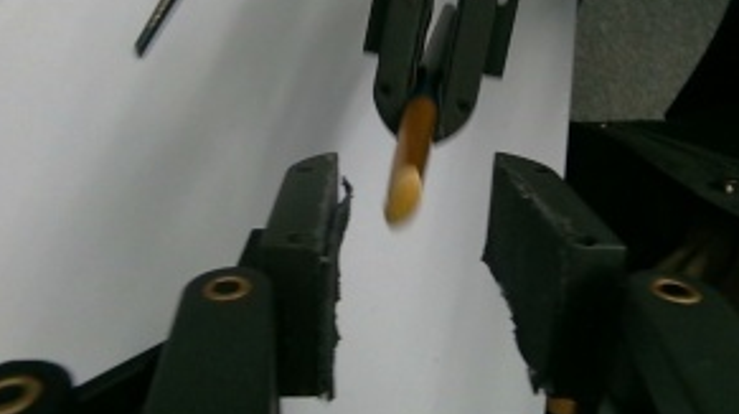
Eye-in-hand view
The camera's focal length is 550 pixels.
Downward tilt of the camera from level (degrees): 68
